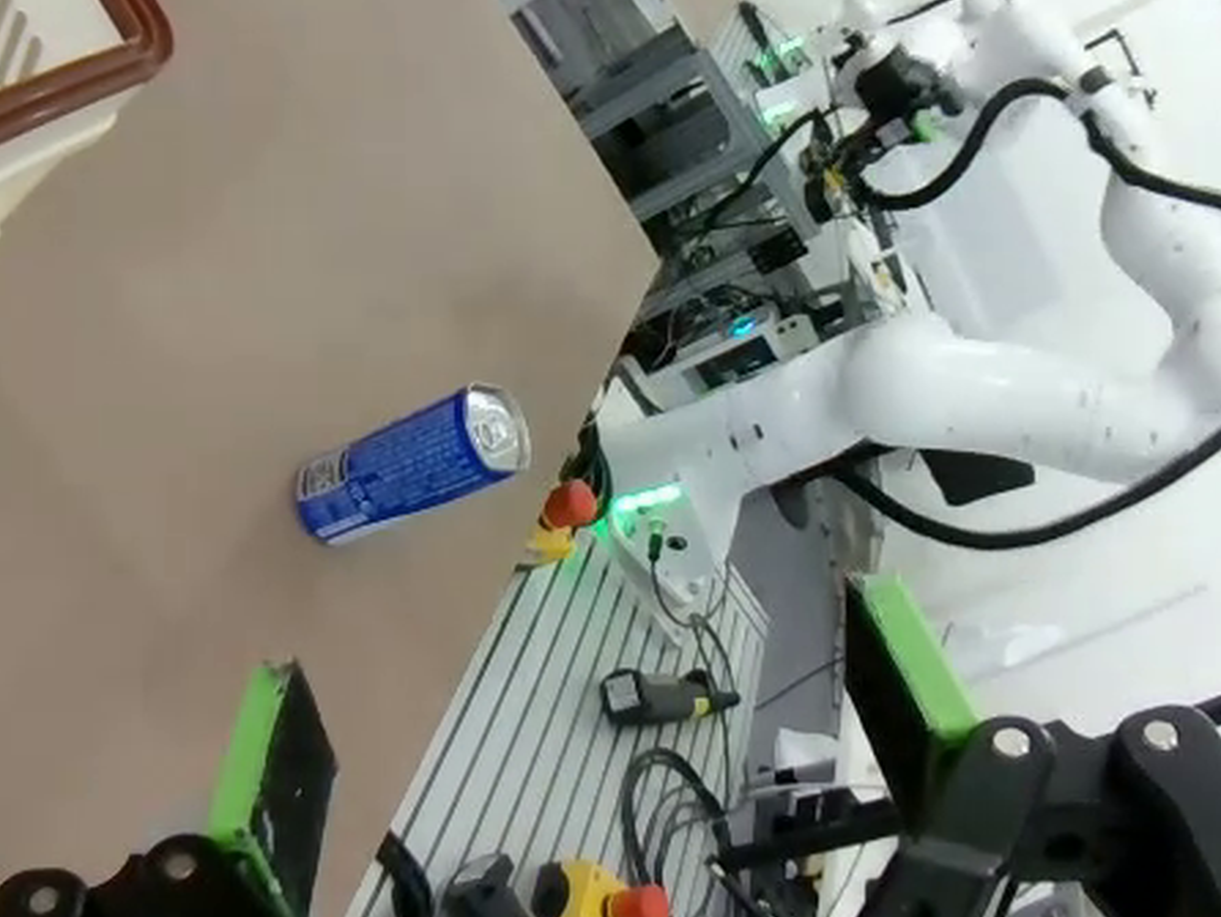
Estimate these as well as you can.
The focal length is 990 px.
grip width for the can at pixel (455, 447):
0.047 meters
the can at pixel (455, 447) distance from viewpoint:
0.467 meters
